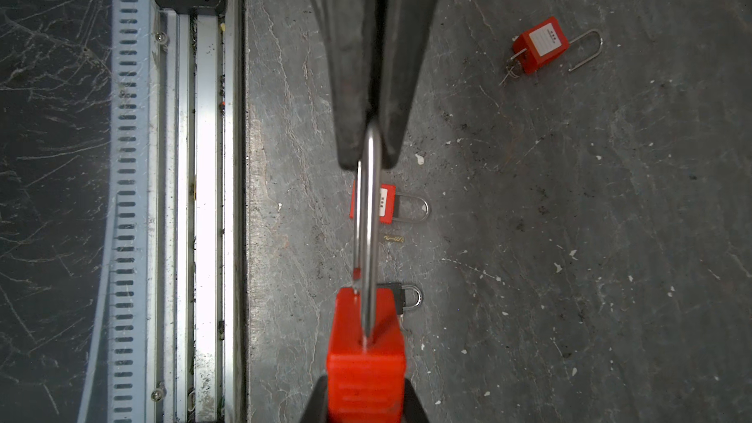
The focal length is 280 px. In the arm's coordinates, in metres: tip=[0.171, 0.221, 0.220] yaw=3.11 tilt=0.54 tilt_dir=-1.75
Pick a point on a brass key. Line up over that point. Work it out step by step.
Brass key: pixel (394, 239)
Spot straight below the gripper: (343, 294)
Offset right in the image ≈ 0.056 m
Offset up in the image ≈ 0.056 m
Image right, in the arm's axes = (cos(yaw), sin(yaw)) = (cos(3.11), sin(3.11)) = (-1.000, 0.032)
Image up, in the arm's axes = (-sin(yaw), cos(yaw)) = (-0.032, -1.000)
Move = offset right * image right + offset up * image up = 0.056 * (-1.000, 0.032) + 0.056 * (-0.032, -1.000) = (-0.058, -0.054) m
New position = tip + move = (0.171, 0.221) + (-0.058, -0.054) = (0.113, 0.167) m
Distance to move = sqrt((-0.058)^2 + (-0.054)^2) = 0.079 m
Lined up already (within 0.02 m)? 0.079 >= 0.02, so no
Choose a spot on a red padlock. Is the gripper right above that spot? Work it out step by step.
Red padlock: pixel (366, 370)
Spot straight below the gripper: (343, 294)
Offset right in the image ≈ -0.001 m
Offset up in the image ≈ 0.016 m (measured in the arm's xy plane; from this camera angle, the point appears below the landing spot)
Image right, in the arm's axes = (cos(yaw), sin(yaw)) = (cos(3.11), sin(3.11)) = (-1.000, 0.032)
Image up, in the arm's axes = (-sin(yaw), cos(yaw)) = (-0.032, -1.000)
Move = offset right * image right + offset up * image up = -0.001 * (-1.000, 0.032) + 0.016 * (-0.032, -1.000) = (0.000, -0.016) m
New position = tip + move = (0.171, 0.221) + (0.000, -0.016) = (0.171, 0.205) m
Distance to move = sqrt(0.000^2 + (-0.016)^2) = 0.016 m
Lined up (within 0.02 m)? 0.016 < 0.02, so yes
